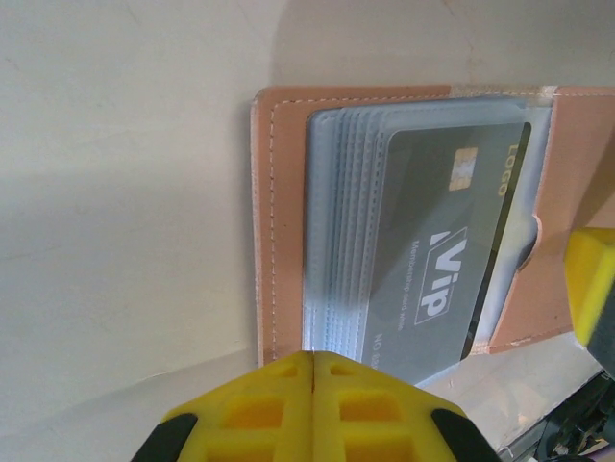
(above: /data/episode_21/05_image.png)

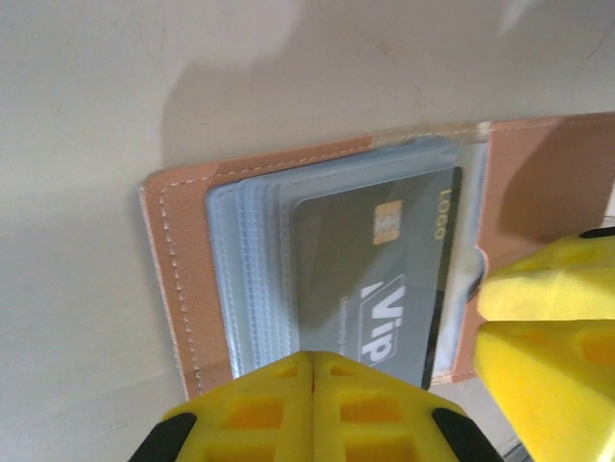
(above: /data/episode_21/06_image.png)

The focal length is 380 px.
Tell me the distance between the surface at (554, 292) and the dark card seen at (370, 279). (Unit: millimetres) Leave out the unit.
55
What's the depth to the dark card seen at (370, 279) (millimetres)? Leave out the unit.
101
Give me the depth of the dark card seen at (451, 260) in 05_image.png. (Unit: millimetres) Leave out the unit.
106
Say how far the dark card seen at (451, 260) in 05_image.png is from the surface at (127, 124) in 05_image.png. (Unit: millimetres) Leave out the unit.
87
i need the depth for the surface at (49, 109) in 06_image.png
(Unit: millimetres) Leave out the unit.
65
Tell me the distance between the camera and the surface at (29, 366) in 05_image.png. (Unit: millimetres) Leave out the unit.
72
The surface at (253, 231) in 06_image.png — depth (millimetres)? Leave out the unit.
81
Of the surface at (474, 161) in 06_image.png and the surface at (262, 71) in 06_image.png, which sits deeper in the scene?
surface at (474, 161) in 06_image.png
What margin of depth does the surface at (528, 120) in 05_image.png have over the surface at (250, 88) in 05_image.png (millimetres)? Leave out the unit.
27
